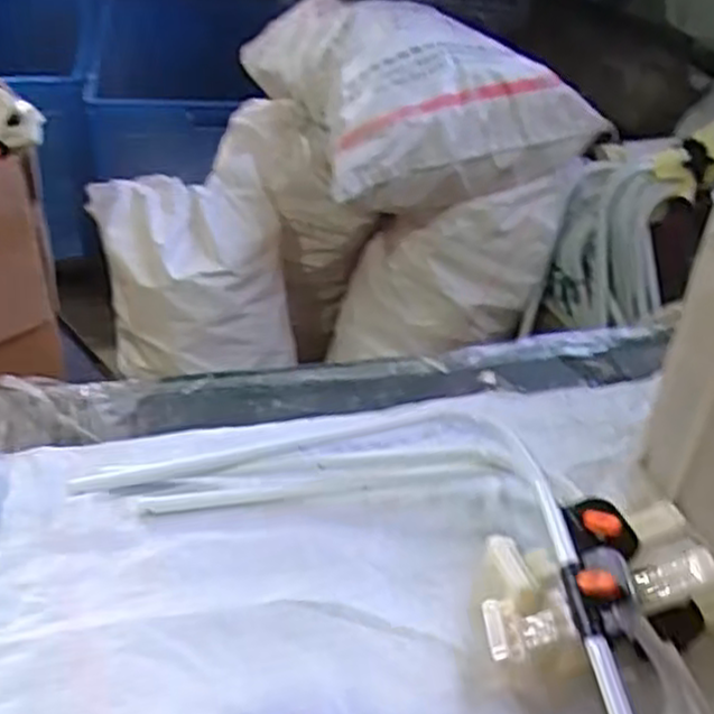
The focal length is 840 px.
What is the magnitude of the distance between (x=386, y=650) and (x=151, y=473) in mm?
299

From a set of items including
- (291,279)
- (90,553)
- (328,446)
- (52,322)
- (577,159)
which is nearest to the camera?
(90,553)

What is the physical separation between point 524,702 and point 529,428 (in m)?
0.371

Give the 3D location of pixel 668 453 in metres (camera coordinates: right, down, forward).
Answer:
(0.340, 0.105, 0.909)

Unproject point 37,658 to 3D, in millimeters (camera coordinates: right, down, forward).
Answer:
(-267, 252, 697)

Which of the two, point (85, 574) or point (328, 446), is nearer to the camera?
point (85, 574)

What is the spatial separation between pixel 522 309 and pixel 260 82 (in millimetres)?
812

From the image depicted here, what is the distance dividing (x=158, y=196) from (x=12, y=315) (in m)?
0.344

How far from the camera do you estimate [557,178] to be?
1620mm

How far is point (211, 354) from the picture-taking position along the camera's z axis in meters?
1.533

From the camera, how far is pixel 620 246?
5.345 ft

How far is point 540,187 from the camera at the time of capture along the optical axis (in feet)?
5.326

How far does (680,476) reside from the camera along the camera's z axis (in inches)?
34.85

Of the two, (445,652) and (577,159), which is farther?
(577,159)

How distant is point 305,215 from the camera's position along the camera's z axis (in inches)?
67.52

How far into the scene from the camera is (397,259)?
1679 millimetres

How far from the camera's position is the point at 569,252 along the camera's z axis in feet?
5.496

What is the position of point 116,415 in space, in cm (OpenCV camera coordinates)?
(-28.0, 6.8, 97.5)

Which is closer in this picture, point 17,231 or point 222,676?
point 222,676

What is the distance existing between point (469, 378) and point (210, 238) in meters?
0.598

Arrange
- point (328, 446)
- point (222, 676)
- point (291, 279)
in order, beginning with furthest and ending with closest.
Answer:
point (291, 279) → point (328, 446) → point (222, 676)

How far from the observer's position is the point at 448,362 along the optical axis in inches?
45.30

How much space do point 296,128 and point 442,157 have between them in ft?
1.182
